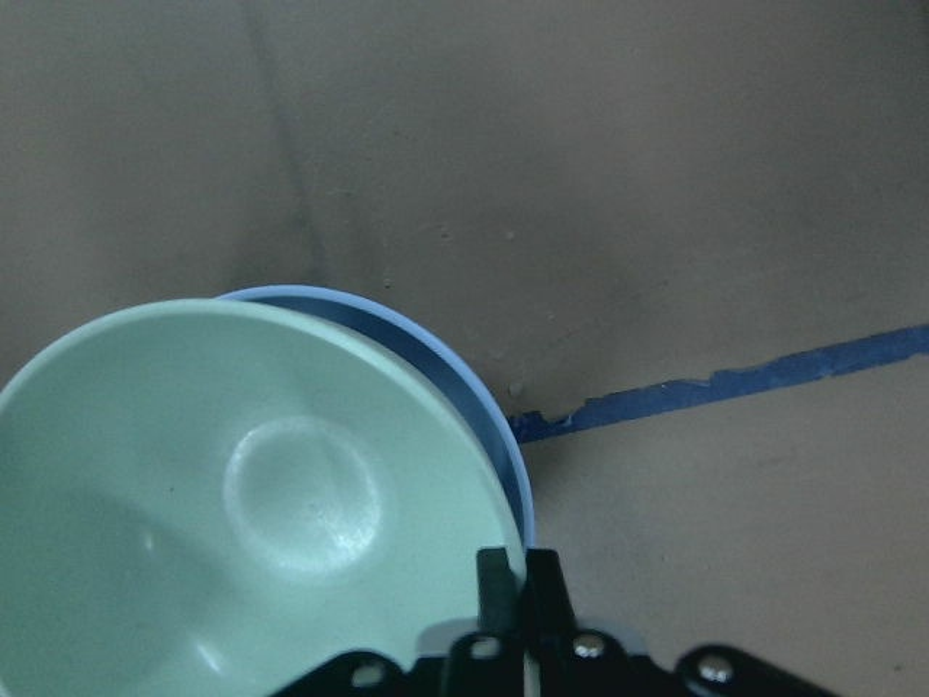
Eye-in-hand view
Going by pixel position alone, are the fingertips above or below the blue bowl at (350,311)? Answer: Below
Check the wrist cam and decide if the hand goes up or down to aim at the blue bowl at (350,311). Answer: Up
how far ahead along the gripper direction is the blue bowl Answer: Approximately 6.6 cm
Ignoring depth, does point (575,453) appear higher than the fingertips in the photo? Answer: Yes
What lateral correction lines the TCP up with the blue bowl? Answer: 5.1 cm to the left
